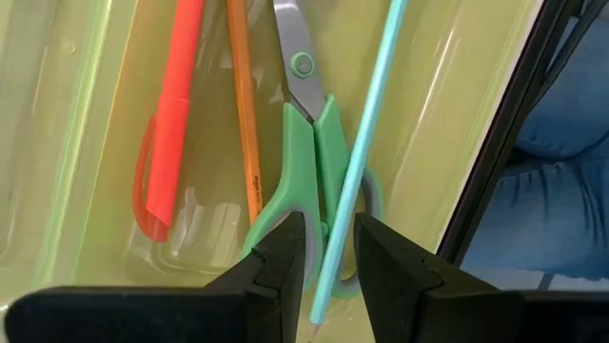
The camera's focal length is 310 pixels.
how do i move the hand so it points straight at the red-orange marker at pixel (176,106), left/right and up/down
Left: 6.5 cm and up: 3.8 cm

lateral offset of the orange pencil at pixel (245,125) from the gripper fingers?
Left: 3.8 cm

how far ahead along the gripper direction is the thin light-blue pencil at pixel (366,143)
4.8 cm

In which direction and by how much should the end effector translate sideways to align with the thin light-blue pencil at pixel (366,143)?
Right: 1.9 cm

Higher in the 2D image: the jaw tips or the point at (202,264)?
The jaw tips

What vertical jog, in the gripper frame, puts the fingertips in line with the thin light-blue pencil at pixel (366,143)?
Up: 1.9 cm

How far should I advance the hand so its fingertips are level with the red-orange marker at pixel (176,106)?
3.4 cm

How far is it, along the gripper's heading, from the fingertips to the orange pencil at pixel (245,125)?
4.3 cm

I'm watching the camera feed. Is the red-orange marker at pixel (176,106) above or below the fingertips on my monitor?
Above

